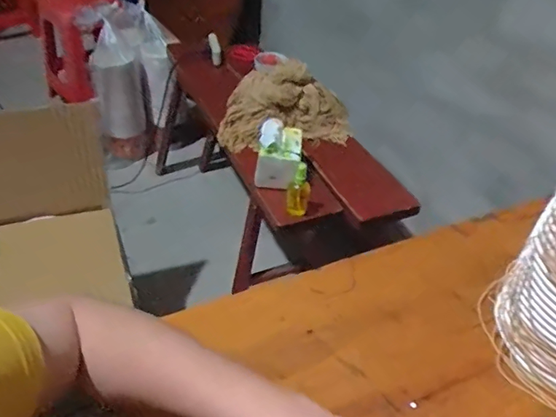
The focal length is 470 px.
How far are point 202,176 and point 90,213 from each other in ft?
2.816

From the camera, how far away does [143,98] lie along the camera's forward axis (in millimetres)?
1762

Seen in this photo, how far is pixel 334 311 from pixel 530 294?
0.204 meters

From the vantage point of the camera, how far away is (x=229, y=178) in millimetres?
1885

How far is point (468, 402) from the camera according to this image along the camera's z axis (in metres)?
0.490

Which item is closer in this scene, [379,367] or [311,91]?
[379,367]

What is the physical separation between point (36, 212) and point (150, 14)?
3.362 feet

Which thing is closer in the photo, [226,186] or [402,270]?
[402,270]

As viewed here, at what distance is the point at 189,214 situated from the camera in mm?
1777

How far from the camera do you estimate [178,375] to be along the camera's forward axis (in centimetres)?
33.0

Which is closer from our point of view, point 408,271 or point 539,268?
point 539,268

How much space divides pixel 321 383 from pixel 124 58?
5.220ft

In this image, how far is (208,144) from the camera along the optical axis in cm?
192.6

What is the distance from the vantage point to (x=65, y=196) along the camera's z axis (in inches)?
39.22

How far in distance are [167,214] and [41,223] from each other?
0.772 m

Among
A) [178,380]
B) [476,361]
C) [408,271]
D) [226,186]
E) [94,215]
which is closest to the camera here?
[178,380]

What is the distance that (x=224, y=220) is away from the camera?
177.4 cm

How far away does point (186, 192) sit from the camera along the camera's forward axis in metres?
1.813

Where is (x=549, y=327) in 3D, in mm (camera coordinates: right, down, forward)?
(275, 121, 488)

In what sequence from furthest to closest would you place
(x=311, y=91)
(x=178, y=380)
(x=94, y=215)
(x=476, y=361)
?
1. (x=311, y=91)
2. (x=94, y=215)
3. (x=476, y=361)
4. (x=178, y=380)

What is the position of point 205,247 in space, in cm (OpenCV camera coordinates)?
(-27.5, 14.7, 174.8)

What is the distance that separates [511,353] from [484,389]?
0.059 meters

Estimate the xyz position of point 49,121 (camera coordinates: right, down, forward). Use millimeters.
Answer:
(-439, -168, 878)
